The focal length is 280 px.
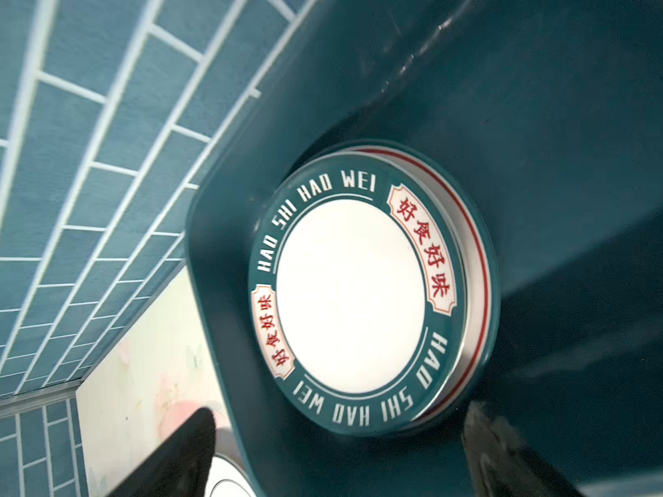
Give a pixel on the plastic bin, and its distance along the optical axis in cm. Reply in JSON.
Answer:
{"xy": [576, 129], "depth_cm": 15.6}

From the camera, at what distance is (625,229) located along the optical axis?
142 millimetres

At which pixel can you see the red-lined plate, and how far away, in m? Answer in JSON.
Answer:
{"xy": [475, 275], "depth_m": 0.156}

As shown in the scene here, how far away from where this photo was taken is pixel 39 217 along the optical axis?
26.7 cm

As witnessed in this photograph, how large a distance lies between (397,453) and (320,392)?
6.6cm

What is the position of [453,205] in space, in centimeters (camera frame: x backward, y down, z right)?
(-16.5, -2.3, 7.2)

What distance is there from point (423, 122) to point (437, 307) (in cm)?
12.6

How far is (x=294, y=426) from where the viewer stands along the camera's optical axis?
0.717 ft

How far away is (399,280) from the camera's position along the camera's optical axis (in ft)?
0.607

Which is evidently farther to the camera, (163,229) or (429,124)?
(163,229)

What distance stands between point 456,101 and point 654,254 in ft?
0.439

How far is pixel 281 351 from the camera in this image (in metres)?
0.238

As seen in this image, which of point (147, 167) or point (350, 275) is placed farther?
point (147, 167)

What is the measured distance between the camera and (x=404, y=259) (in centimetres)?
18.2

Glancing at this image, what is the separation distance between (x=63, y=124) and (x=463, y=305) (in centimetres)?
30.0

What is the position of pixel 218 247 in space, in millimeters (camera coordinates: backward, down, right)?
(-264, 0, -106)

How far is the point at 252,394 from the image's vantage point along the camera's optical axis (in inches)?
8.64

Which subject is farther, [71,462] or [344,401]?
[71,462]

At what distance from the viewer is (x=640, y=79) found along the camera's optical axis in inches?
5.63
